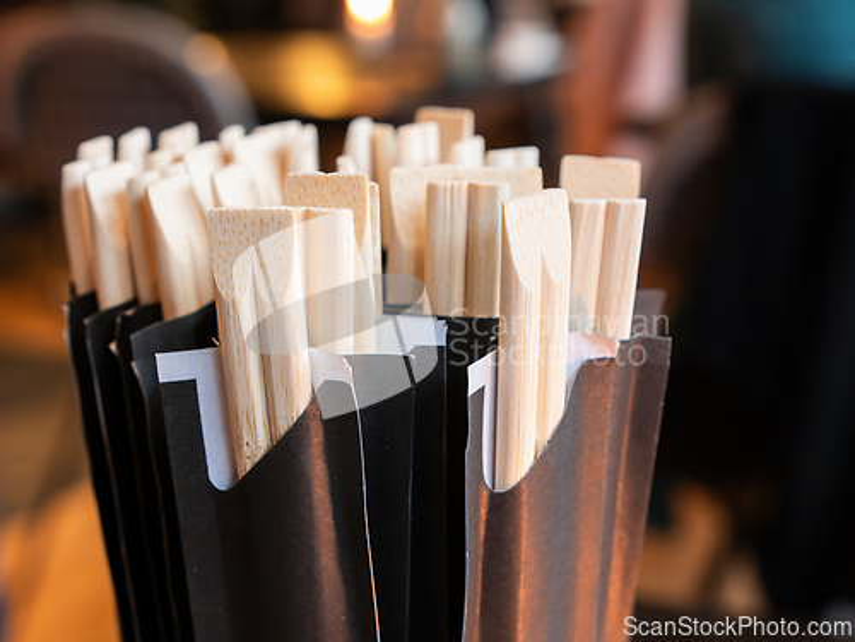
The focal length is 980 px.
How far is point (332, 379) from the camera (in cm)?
19.4
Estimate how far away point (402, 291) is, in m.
0.22
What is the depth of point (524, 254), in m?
0.19
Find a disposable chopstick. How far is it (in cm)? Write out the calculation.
Pixel: (532, 331)
Edge pixels: (512, 485), (546, 190)
Size in the image = sqrt((546 - 512)**2 + (485 - 190)**2) = 297 px
True size ~ 6.0 cm
Depth = focal length * true size / size in the image = 980 * 6.0 / 297 = 19.8 cm
